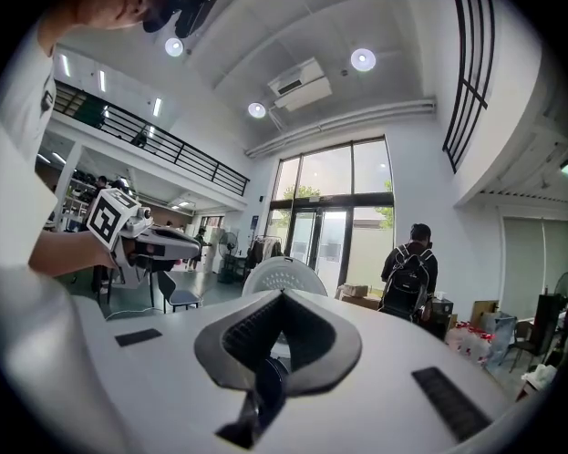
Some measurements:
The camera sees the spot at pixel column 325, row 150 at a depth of 3.86 m.
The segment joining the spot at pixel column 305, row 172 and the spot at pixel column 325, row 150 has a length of 0.93 m.
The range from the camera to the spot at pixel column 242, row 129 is 4.63 m.
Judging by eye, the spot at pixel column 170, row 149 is 2.89 m from the camera.
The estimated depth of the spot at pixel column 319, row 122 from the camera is 3.22 m.
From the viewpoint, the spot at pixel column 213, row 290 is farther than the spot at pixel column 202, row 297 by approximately 0.52 m.
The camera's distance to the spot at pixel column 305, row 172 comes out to 4.10 m.
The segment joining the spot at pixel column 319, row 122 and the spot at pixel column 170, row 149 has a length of 4.27 m.
